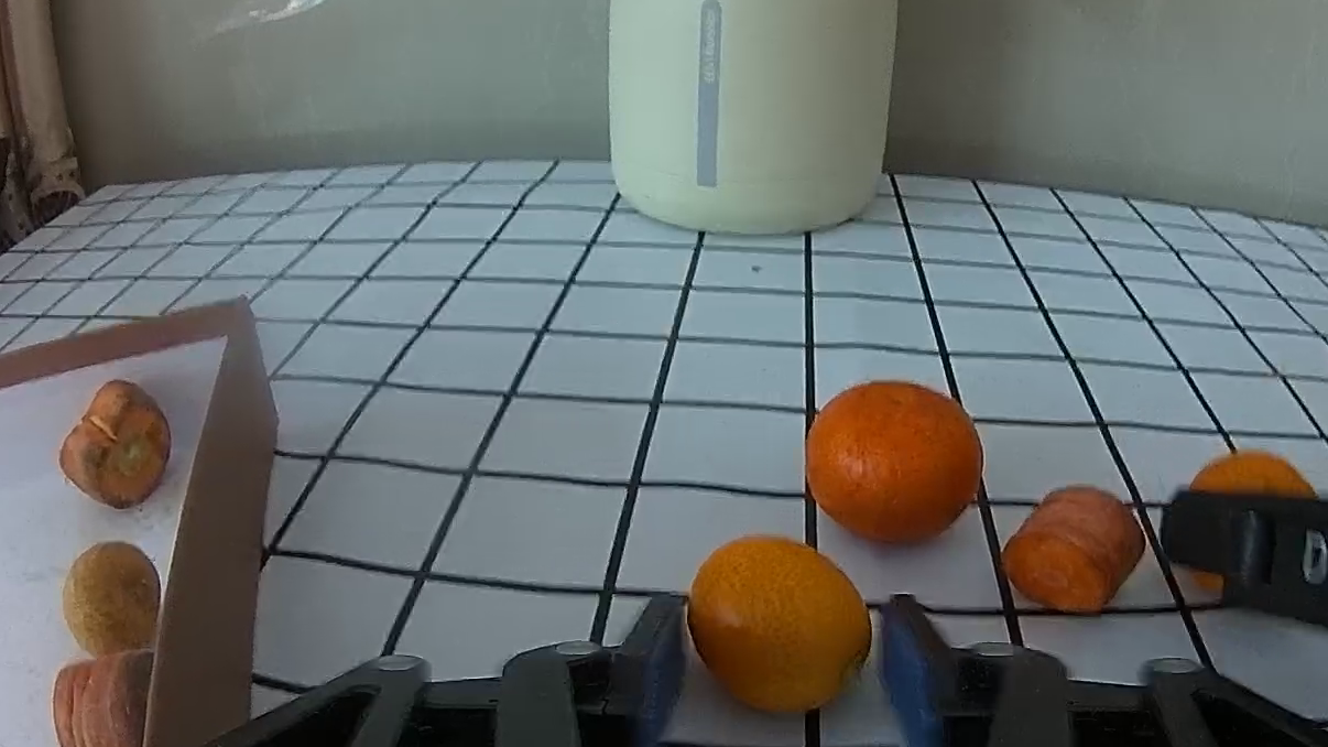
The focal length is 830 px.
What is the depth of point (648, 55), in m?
0.32
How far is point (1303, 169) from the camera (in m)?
0.45
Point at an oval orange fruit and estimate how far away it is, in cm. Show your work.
Pixel: (896, 456)
Endpoints: (806, 462), (982, 462)
Span in the image = 982 − 806 = 176 px
Physical span ≈ 4.2 cm
Depth = focal length × physical span / span in the image = 830 × 4.2 / 176 = 19.8 cm
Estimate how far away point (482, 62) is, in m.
0.44
